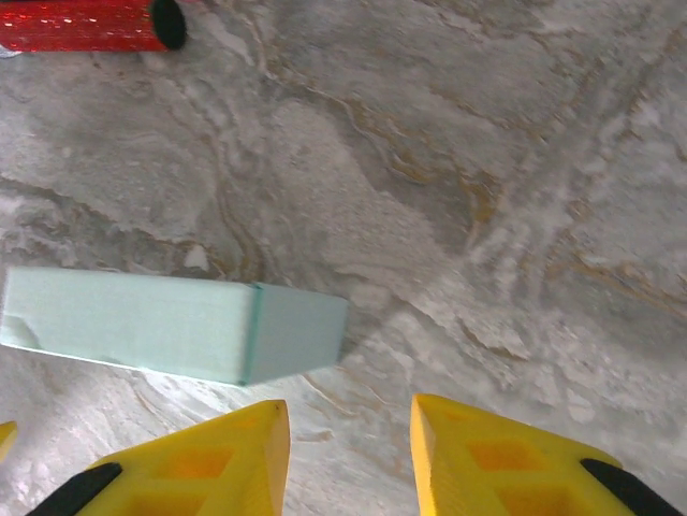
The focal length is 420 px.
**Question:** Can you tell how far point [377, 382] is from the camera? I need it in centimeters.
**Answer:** ~24.8 cm

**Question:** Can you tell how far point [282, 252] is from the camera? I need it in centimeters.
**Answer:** ~28.1 cm

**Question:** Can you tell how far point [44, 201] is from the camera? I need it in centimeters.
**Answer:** ~37.1 cm

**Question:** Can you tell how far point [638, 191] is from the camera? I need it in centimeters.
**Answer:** ~21.4 cm

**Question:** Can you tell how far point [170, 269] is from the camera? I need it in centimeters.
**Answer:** ~31.2 cm

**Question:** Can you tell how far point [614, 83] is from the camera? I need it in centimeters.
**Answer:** ~22.4 cm

